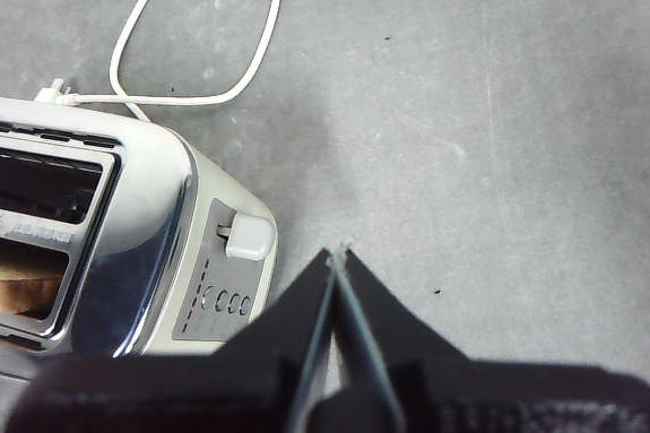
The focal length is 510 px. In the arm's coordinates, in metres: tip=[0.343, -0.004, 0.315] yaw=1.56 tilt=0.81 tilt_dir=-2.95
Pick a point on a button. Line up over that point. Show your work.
Button: pixel (250, 236)
Going straight down, the gripper lands at: (417, 343)
Error right in the image ≈ -0.092 m
Error up in the image ≈ 0.052 m
Image right, in the arm's axes = (cos(yaw), sin(yaw)) = (cos(1.56), sin(1.56)) = (0.011, 1.000)
Image up, in the arm's axes = (-sin(yaw), cos(yaw)) = (-1.000, 0.011)
Move = error right * image right + error up * image up = -0.092 * (0.011, 1.000) + 0.052 * (-1.000, 0.011) = (-0.053, -0.091) m
New position = tip + move = (0.343, -0.004) + (-0.053, -0.091) = (0.290, -0.095) m
Distance to move = sqrt((-0.053)^2 + (-0.091)^2) = 0.105 m
Already lined up (within 0.02 m)? 0.105 >= 0.02, so no
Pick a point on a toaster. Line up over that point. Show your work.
Toaster: pixel (144, 253)
Going straight down, the gripper lands at: (417, 343)
Error right in the image ≈ -0.134 m
Error up in the image ≈ 0.033 m
Image right, in the arm's axes = (cos(yaw), sin(yaw)) = (cos(1.56), sin(1.56)) = (0.011, 1.000)
Image up, in the arm's axes = (-sin(yaw), cos(yaw)) = (-1.000, 0.011)
Move = error right * image right + error up * image up = -0.134 * (0.011, 1.000) + 0.033 * (-1.000, 0.011) = (-0.034, -0.134) m
New position = tip + move = (0.343, -0.004) + (-0.034, -0.134) = (0.309, -0.138) m
Distance to move = sqrt((-0.034)^2 + (-0.134)^2) = 0.138 m
Already lined up (within 0.02 m)? 0.138 >= 0.02, so no
